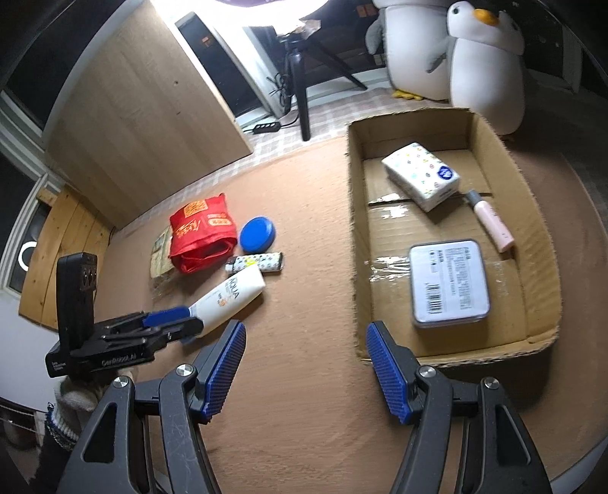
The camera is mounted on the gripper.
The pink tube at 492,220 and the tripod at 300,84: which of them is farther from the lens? tripod
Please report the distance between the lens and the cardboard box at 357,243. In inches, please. 7.4
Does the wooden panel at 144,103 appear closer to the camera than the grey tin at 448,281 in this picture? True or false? false
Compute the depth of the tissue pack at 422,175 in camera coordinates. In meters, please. 0.205
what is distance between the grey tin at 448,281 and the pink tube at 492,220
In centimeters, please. 8.8
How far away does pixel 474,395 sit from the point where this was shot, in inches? 2.3
